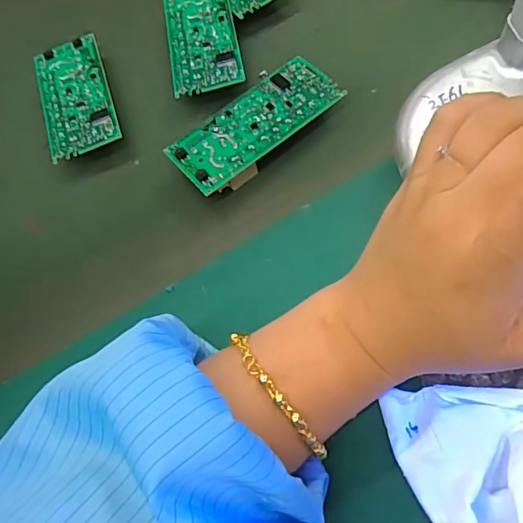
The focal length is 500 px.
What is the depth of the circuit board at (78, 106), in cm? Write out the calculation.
Edge pixels: (59, 45), (88, 151)
Actual size ≈ 7.8 cm
Size in the image = √((88 − 59)² + (151 − 45)²) = 110 px
Distance = focal length × actual size ÷ size in the image = 500 × 7.8 ÷ 110 = 35.5 cm
